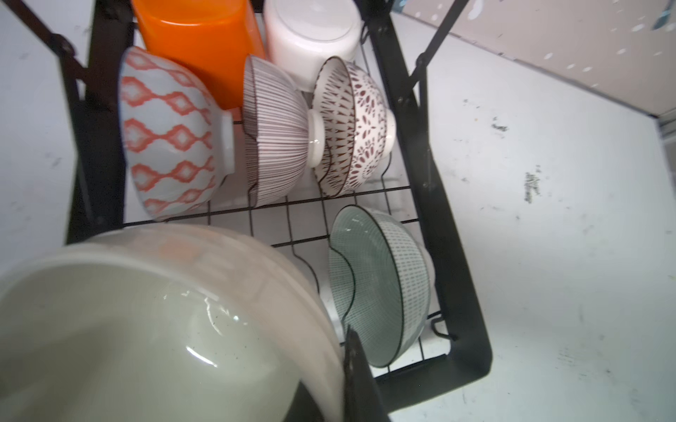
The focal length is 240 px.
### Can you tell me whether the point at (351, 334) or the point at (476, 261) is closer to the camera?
The point at (351, 334)

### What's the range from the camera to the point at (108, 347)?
98 mm

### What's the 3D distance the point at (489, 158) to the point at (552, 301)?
187 mm

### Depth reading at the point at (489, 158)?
336 mm

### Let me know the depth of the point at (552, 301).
291 mm

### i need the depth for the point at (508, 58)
440 mm

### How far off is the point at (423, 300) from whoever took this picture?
153 mm

